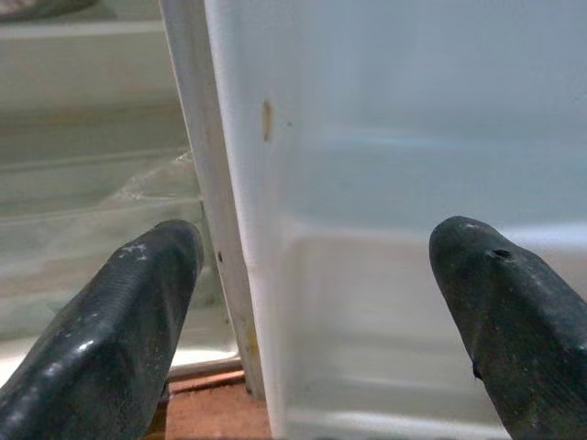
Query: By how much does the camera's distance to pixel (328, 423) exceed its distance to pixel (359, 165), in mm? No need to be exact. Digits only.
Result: 137
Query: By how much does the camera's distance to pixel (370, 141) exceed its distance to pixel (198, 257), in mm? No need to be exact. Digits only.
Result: 94
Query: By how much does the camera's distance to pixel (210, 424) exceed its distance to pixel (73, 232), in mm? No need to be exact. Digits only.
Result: 91
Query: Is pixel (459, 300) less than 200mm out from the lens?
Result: Yes
